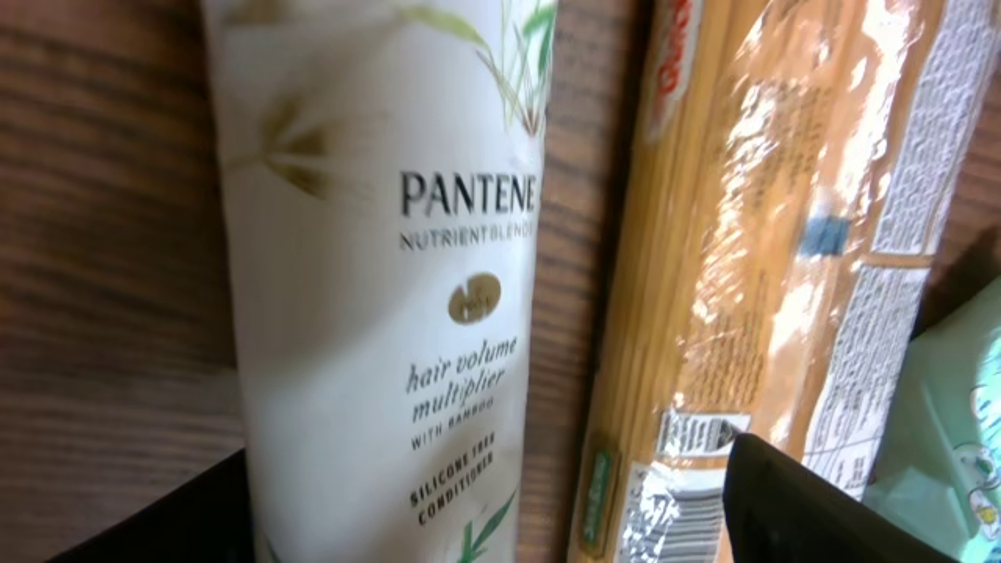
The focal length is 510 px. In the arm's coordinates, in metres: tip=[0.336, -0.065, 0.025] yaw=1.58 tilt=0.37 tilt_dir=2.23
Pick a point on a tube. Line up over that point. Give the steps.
Tube: pixel (380, 96)
Going straight down, the gripper lands at: (456, 385)
Offset right in the image ~ -0.020 m
Offset up in the image ~ 0.062 m
Image right, in the arm's axes = (cos(yaw), sin(yaw)) = (cos(1.58), sin(1.58)) = (-0.009, 1.000)
Image up, in the arm's axes = (-sin(yaw), cos(yaw)) = (-1.000, -0.009)
Move = offset right * image right + offset up * image up = -0.020 * (-0.009, 1.000) + 0.062 * (-1.000, -0.009) = (-0.062, -0.021) m
Goal = tip + move = (0.336, -0.065) + (-0.062, -0.021) = (0.274, -0.086) m
Distance to move = sqrt((-0.062)**2 + (-0.021)**2) = 0.065 m
Already lined up (within 0.02 m)? 0.065 >= 0.02, so no
